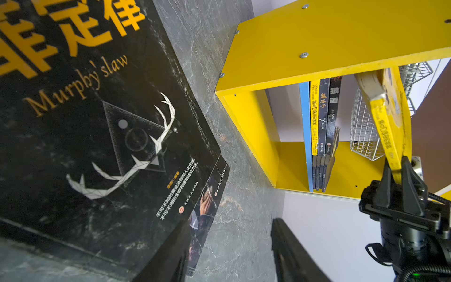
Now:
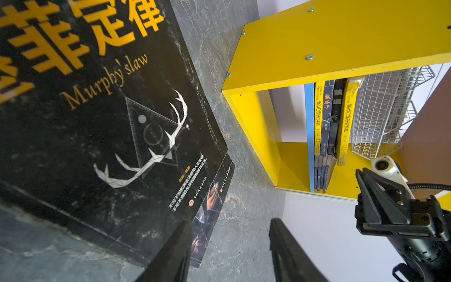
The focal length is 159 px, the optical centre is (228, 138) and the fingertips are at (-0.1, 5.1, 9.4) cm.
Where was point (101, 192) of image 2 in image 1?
[76, 205]
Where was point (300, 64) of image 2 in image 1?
[295, 63]
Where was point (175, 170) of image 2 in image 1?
[163, 176]
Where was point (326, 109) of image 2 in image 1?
[322, 108]
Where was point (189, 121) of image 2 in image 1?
[177, 124]
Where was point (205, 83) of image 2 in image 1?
[197, 84]
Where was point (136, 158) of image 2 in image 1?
[117, 165]
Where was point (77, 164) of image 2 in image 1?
[46, 176]
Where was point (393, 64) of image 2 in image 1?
[389, 60]
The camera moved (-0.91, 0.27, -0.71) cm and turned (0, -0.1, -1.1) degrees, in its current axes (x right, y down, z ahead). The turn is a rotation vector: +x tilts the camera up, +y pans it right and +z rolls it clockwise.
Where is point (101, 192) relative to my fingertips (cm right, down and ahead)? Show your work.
Same point in image 1: (76, 205)
Lens distortion: small
With the camera's turn undone = (76, 205) rotated by (0, 0.1, 1.1) degrees = (75, 202)
Parallax in x = 75 - 101 = -26 px
Pixels from centre = 75 - 228 = -153 px
Depth = (focal length * move right - pixels from centre * move ahead) / parallax = (159 * (-0.91) - (-153) * (-0.71)) / (-26) = (-144.69 - 108.63) / (-26) = -253.32 / (-26) = 9.7 cm
Right of the camera: about -7.8 cm
Down from the camera: about 3.1 cm
From the fingertips = (right, down, depth) - fingertips = (-7.8, 3.1, 9.7) - (-0.1, 5.1, 9.4) = (-7.7, -2.0, 0.3) cm
If I closed now, would that point be between the fingertips? no
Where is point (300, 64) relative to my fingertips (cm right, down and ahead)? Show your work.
Same point in image 1: (295, 63)
Lens distortion: small
With the camera's turn undone = (295, 63) rotated by (0, 0.1, 1.1) degrees = (297, 64)
Parallax in x = 297 - 300 = -3 px, too small to triangulate
Depth: about 22.6 cm
Right of the camera: about 10.3 cm
Down from the camera: about -9.8 cm
From the fingertips = (right, down, depth) - fingertips = (10.3, -9.8, 22.6) - (-0.1, 5.1, 9.4) = (10.4, -14.9, 13.2) cm
If I closed now, would that point be between the fingertips? no
